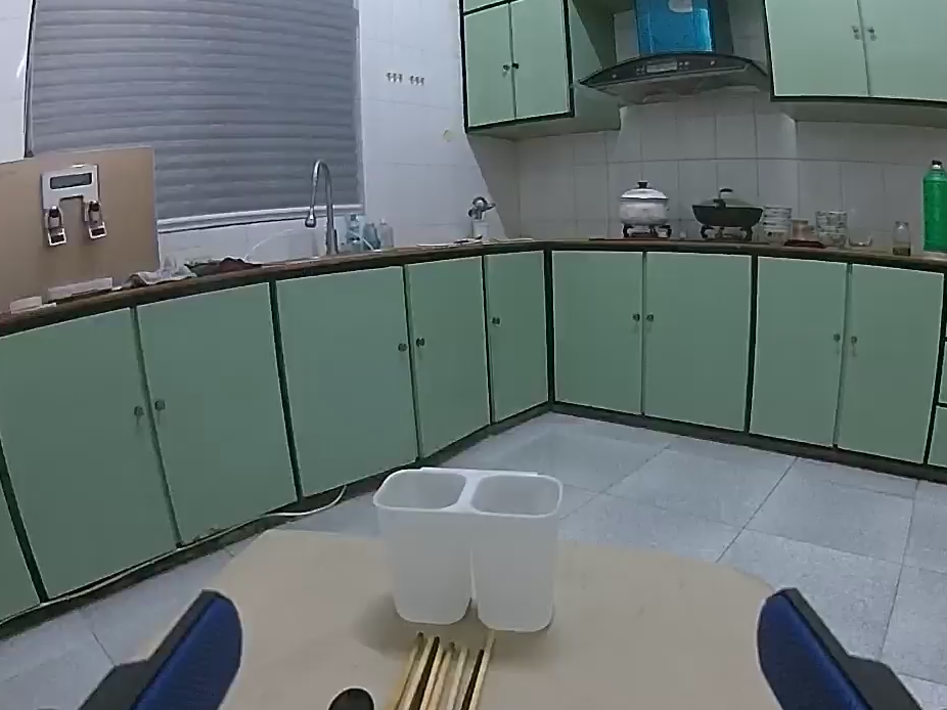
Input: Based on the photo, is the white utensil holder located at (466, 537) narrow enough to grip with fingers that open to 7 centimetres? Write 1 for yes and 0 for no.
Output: 0
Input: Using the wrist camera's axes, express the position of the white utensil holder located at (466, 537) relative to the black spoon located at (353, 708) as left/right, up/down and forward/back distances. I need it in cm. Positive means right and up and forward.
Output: 8, 12, 8
